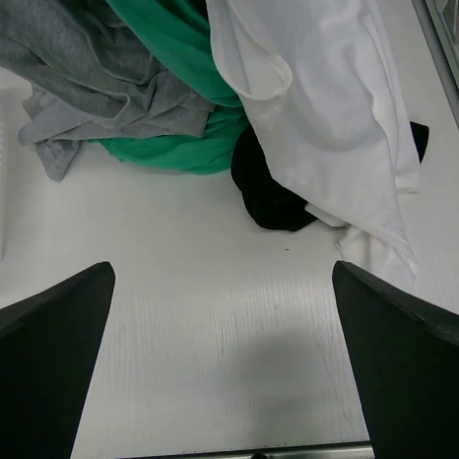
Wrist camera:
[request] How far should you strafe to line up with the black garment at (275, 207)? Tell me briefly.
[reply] Roughly 48 mm right.
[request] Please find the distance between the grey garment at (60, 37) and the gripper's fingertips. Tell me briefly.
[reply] Estimated at 262 mm.
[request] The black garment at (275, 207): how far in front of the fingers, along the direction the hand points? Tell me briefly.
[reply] Roughly 160 mm ahead of the tips.
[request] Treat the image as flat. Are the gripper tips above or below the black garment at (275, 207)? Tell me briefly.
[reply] In the image, the gripper tips are below the black garment at (275, 207).
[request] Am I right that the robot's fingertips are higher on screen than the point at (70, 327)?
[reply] Yes.
